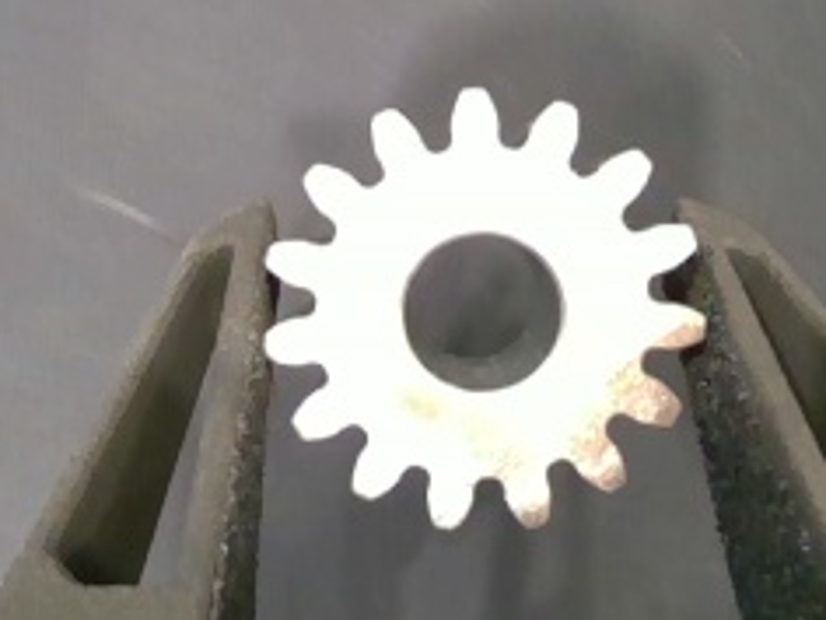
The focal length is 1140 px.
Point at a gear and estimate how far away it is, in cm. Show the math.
Location: (477, 187)
Opposite edges: (484, 92), (484, 478)
Size in pixels = 478 − 92 = 386 px
Real size ≈ 3.6 cm
Distance = focal length × real size ÷ size in pixels = 1140 × 3.6 ÷ 386 = 10.6 cm
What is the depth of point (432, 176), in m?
0.103
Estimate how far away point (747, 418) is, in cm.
9.6
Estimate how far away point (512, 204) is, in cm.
10.4
